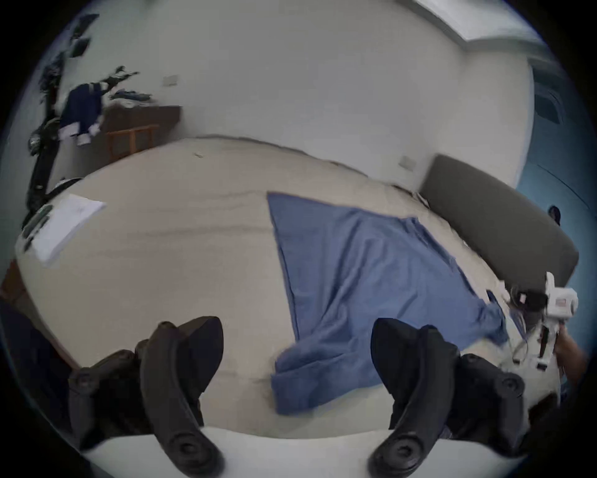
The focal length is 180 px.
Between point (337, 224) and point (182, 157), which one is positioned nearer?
point (337, 224)

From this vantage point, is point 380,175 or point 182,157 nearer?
point 182,157

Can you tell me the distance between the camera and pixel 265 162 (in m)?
0.782

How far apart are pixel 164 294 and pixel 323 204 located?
0.459 meters

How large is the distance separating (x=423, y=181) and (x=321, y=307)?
1752mm

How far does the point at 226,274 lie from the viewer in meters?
0.234

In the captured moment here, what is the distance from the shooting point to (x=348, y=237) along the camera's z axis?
0.398 m

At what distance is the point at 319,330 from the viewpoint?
202 millimetres

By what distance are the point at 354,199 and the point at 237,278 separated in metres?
0.596

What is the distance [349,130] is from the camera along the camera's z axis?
1.181 m

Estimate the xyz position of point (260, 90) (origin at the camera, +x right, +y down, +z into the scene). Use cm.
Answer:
(-29.0, -111.8, 99.4)

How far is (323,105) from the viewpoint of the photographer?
107.3cm

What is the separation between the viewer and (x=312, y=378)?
5.93 inches

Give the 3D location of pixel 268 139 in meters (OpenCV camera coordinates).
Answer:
(-0.241, -0.786, 1.234)

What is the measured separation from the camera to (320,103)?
41.87 inches

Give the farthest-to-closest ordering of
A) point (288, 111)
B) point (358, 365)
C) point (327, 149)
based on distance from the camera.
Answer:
1. point (327, 149)
2. point (288, 111)
3. point (358, 365)

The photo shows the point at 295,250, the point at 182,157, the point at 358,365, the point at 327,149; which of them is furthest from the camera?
the point at 327,149

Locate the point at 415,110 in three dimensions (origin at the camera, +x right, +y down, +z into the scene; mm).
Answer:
(983, -1091, 1007)

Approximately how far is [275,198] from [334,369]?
41.3cm

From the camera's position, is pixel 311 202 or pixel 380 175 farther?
pixel 380 175

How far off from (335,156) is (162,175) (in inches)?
48.90

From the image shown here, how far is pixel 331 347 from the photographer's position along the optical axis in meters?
0.186

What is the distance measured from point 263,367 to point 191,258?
18.2cm
